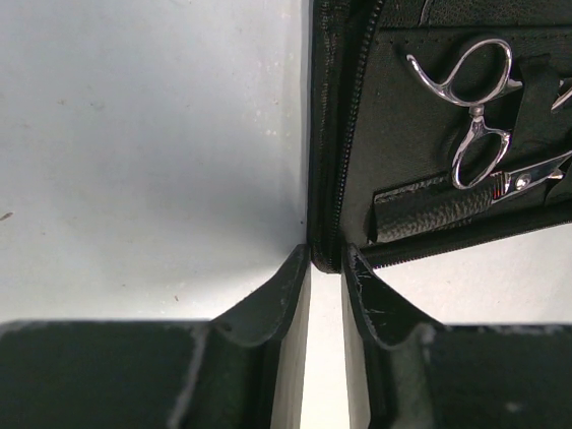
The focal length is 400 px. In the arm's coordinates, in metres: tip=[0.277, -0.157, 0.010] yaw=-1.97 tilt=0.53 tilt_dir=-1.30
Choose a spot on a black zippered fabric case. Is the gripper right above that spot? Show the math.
Black zippered fabric case: pixel (570, 11)
Spot straight below the gripper: (323, 245)
Error right in the picture ≈ 0.091 m
Error up in the picture ≈ 0.077 m
Picture right, in the arm's axes = (cos(yaw), sin(yaw)) = (cos(-1.97), sin(-1.97)) = (-0.389, -0.921)
Picture up, in the arm's axes = (-sin(yaw), cos(yaw)) = (0.921, -0.389)
Move = error right × picture right + error up × picture up = 0.091 × (-0.389, -0.921) + 0.077 × (0.921, -0.389) = (0.036, -0.114) m
Target = tip + move = (0.277, -0.157) + (0.036, -0.114) = (0.313, -0.271) m
Distance to move = √(0.036² + (-0.114)²) = 0.120 m
Lined up (within 0.02 m)? 0.120 ≥ 0.02, so no
